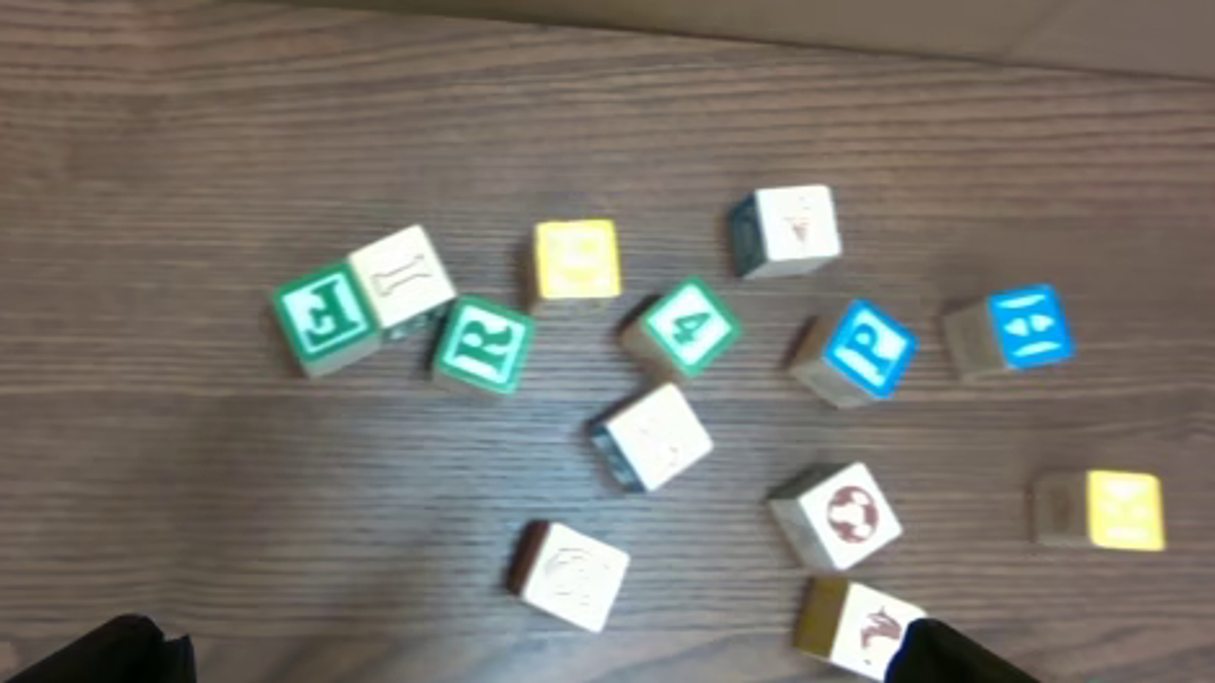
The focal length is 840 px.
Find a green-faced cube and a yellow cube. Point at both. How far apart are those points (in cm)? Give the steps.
Green-faced cube: pixel (487, 340), depth ≈ 30.2 cm
Yellow cube: pixel (577, 254), depth ≈ 31.1 cm
Gap in the image plane ≈ 4.6 cm
Depth gap = 31.1 - 30.2 = 0.9 cm
Total distance = √(gap in the image plane² + depth gap²) = √(4.6² + 0.9²) = 4.7 cm
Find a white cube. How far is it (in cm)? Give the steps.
Pixel: (831, 508)
Edges: (809, 472), (861, 559)
Span in the image = √((861 - 809)² + (559 - 472)²) = 101 px
Actual span ≈ 3.6 cm
Distance = focal length · actual span / span in the image = 840 · 3.6 / 101 = 29.9 cm
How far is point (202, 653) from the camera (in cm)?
29.9
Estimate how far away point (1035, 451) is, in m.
0.358
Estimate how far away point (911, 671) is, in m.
0.085
